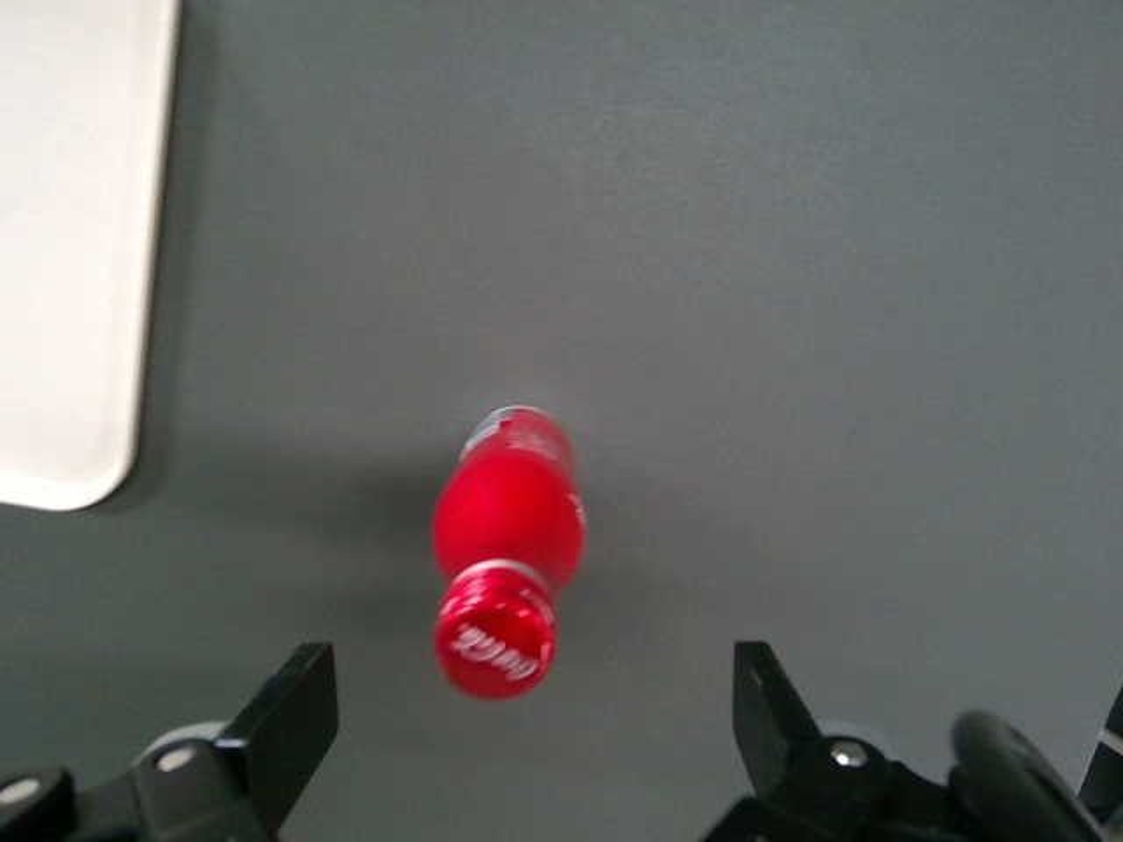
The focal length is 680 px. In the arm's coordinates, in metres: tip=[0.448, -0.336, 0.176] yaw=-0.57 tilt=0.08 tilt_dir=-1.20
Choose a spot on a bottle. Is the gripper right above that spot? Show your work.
Bottle: pixel (509, 525)
Going straight down, the gripper lands at: (527, 653)
Offset right in the image ~ -0.004 m
Offset up in the image ~ 0.019 m
Image right, in the arm's axes = (cos(yaw), sin(yaw)) = (cos(-0.57), sin(-0.57)) = (0.842, -0.540)
Image up, in the arm's axes = (-sin(yaw), cos(yaw)) = (0.540, 0.842)
Move = offset right * image right + offset up * image up = -0.004 * (0.842, -0.540) + 0.019 * (0.540, 0.842) = (0.007, 0.018) m
Target = tip + move = (0.448, -0.336) + (0.007, 0.018) = (0.455, -0.318) m
Length of the move = sqrt(0.007**2 + 0.018**2) = 0.019 m
Lined up (within 0.02 m)? 0.019 < 0.02, so yes
